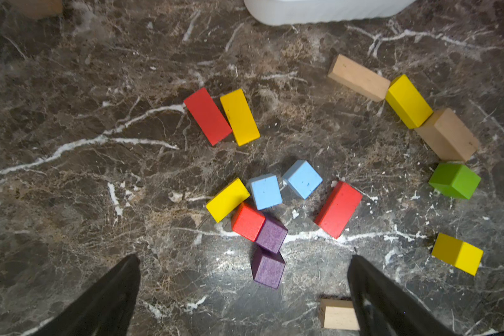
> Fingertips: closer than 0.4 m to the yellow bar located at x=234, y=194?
yes
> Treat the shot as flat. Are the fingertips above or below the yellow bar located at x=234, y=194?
below
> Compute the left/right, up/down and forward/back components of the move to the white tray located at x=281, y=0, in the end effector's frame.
right 0.037 m, up 0.118 m, forward 0.182 m
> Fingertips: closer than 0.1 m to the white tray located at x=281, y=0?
no
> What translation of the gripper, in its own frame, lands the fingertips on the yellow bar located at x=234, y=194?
left 0.011 m, down 0.068 m, forward 0.135 m
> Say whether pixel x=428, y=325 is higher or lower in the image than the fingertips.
lower
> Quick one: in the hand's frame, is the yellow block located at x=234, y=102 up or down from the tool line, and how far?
up 0.022 m
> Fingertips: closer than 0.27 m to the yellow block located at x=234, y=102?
yes
